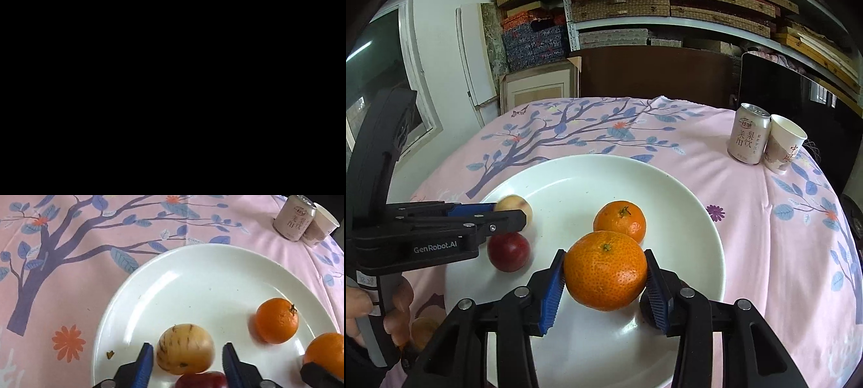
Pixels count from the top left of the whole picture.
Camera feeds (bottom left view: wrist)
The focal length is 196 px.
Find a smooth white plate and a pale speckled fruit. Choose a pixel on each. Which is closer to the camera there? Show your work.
Smooth white plate: at (206, 269), depth ≈ 20.2 cm
Pale speckled fruit: at (185, 353), depth ≈ 11.2 cm
Comparison: 11.2 < 20.2
Closer to the camera: pale speckled fruit
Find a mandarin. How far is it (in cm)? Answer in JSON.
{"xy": [276, 320], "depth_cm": 16.4}
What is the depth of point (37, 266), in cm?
17.4
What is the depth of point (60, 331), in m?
0.146
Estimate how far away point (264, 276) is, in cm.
21.9
